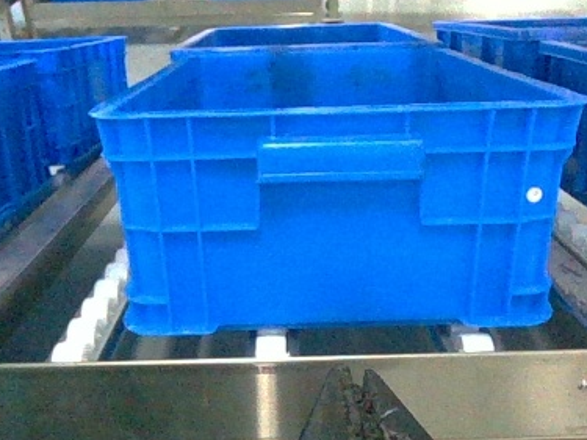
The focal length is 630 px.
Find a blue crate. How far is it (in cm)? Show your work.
Position in the image: (277, 173)
Edges: (120, 193), (558, 182)
Apparent size = √((558 - 120)² + (193 - 182)²) = 438 px
Physical size ≈ 28.9 cm
Distance = focal length · physical size / apparent size = 630 · 28.9 / 438 = 41.6 cm
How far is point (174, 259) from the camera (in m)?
0.427
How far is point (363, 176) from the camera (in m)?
0.388
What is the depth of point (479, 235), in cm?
41.8
